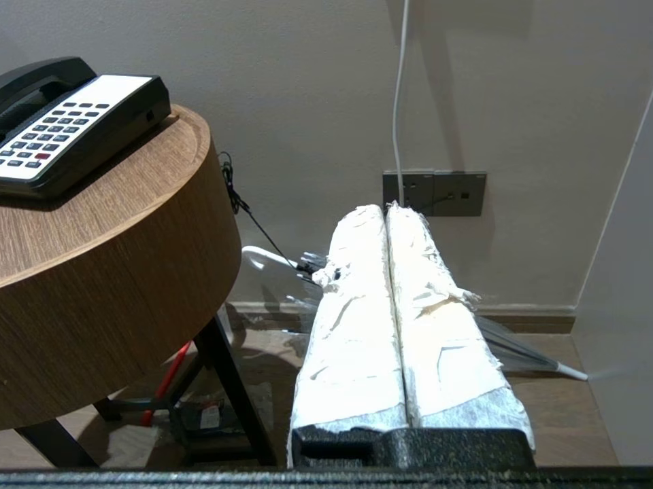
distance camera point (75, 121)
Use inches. 17.9 in
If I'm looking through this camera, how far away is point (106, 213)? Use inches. 15.5 in
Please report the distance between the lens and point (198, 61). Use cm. 65.2 cm
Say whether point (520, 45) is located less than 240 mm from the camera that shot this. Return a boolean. False
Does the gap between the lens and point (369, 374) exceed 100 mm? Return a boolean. False
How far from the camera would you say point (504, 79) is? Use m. 0.604 m
